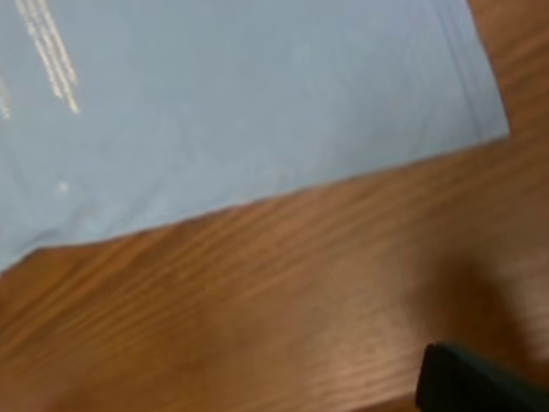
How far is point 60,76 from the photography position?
1.119 ft

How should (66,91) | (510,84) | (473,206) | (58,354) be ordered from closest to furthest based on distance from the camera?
1. (510,84)
2. (473,206)
3. (66,91)
4. (58,354)

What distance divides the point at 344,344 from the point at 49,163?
0.837 feet

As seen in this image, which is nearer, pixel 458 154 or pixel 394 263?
pixel 458 154

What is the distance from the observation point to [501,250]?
31.3cm

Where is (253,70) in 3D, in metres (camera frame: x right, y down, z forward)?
(-0.014, -0.086, 0.313)

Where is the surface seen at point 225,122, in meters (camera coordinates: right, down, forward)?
(-0.033, -0.056, 0.325)

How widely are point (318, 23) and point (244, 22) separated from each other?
0.151 ft

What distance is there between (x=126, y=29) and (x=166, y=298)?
0.199 m

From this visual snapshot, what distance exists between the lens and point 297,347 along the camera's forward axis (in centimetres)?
36.0

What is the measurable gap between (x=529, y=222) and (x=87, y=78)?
0.978ft

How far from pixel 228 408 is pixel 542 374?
0.694ft

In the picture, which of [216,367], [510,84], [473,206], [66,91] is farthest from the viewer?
[216,367]

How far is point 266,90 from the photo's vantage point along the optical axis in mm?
314

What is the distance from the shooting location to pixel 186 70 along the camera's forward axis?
12.65 inches

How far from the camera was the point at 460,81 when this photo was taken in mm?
292

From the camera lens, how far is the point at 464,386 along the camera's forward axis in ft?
0.283

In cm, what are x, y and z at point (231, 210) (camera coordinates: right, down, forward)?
(-3.0, 0.3, 34.2)

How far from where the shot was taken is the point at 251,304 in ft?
1.175

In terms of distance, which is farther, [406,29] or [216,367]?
[216,367]

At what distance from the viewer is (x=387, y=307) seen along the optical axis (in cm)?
33.8

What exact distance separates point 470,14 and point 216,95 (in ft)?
0.502
